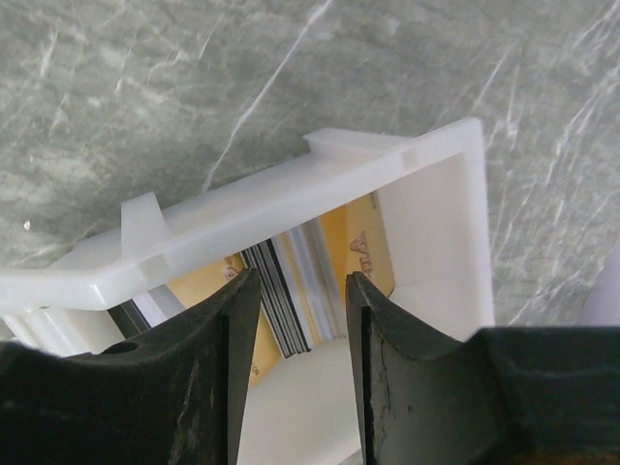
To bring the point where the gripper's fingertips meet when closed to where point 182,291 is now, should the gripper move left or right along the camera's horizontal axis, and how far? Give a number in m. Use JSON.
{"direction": "left", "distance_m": 0.053}

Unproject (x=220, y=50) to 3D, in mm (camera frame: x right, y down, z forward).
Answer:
(-43, -79, 167)

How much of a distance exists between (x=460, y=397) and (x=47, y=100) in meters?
0.17

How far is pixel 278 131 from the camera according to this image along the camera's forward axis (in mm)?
190

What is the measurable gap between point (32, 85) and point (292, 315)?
0.14 m

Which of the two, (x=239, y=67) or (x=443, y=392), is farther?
(x=239, y=67)

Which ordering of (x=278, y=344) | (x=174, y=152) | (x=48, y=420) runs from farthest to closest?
(x=278, y=344), (x=174, y=152), (x=48, y=420)

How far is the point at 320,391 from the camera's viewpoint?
0.19 meters

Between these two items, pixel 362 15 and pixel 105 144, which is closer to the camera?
pixel 105 144

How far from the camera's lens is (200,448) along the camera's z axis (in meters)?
0.07

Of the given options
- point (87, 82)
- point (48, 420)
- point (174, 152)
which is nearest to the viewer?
point (48, 420)

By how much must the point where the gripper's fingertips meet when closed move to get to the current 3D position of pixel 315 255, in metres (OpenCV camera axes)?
(0.002, -0.004, 0.038)

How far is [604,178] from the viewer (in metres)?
0.33

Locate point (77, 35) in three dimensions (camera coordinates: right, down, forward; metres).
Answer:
(-0.092, -0.074, 0.144)

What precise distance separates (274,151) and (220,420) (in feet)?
0.44

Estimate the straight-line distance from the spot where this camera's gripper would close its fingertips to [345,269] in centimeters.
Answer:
5.0

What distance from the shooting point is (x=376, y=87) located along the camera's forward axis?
0.21 meters

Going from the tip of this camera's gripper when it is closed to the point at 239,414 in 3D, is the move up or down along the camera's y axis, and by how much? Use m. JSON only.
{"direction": "down", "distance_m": 0.035}

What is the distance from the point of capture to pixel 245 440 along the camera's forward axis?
178 millimetres

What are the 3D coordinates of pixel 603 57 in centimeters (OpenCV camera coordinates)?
(21.4, -12.9, 28.2)

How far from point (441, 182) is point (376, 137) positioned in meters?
0.03

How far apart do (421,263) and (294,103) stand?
0.10 m

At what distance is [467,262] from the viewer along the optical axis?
0.17m

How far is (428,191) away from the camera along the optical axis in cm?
16.9

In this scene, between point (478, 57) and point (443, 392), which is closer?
point (443, 392)

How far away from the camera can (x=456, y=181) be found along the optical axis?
0.507 ft

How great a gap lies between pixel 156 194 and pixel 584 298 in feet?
1.33
